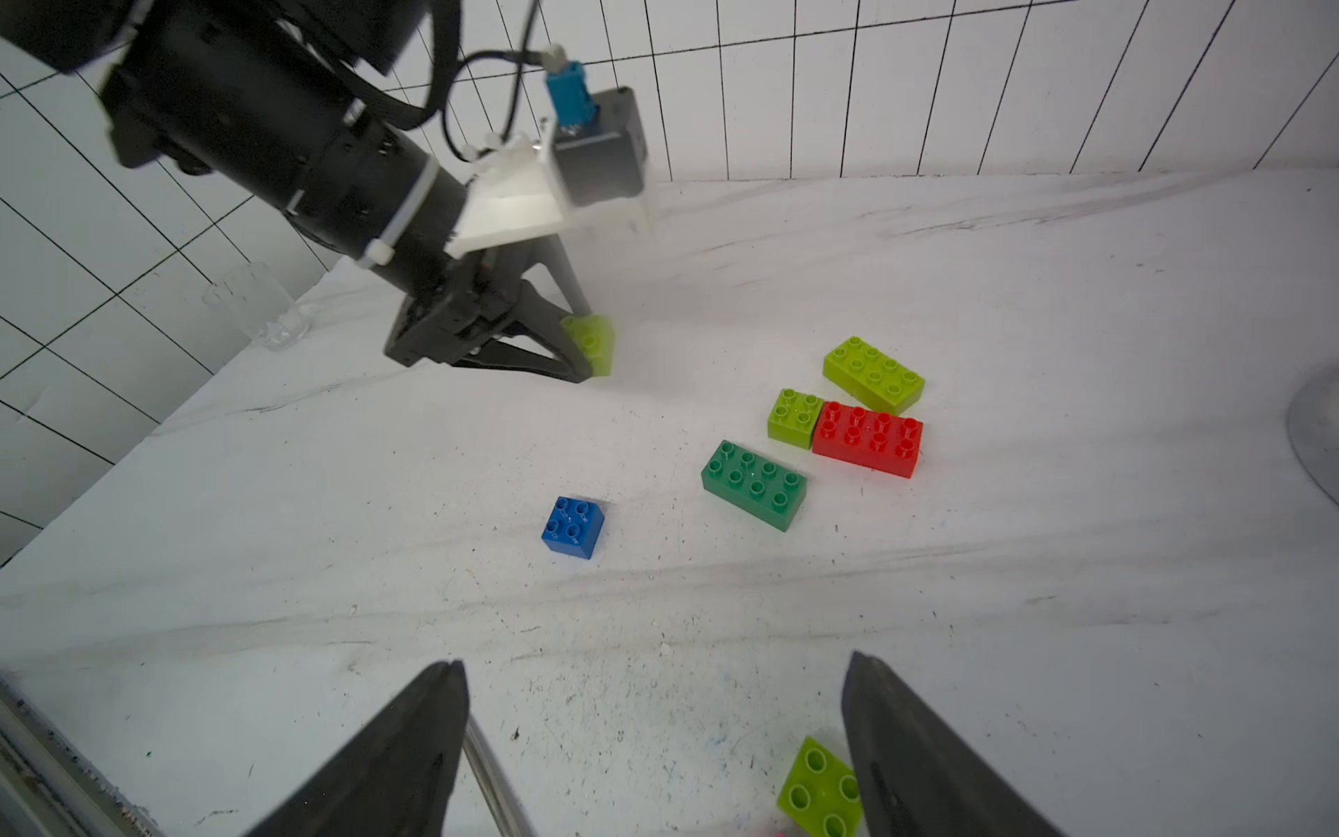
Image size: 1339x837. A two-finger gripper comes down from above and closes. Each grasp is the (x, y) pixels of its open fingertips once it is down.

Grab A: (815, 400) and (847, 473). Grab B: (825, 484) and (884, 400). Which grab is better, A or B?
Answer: A

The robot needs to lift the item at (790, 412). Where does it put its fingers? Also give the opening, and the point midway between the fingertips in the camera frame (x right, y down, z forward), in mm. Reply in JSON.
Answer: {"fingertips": [[826, 390], [872, 494]], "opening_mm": 88, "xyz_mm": [140, 13, 333]}

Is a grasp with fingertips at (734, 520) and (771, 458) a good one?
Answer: Yes

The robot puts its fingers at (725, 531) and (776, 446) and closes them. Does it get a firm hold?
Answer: Yes

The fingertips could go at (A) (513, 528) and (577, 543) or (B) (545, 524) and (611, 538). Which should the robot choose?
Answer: B

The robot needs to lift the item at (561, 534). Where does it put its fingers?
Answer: [[535, 513], [625, 550]]

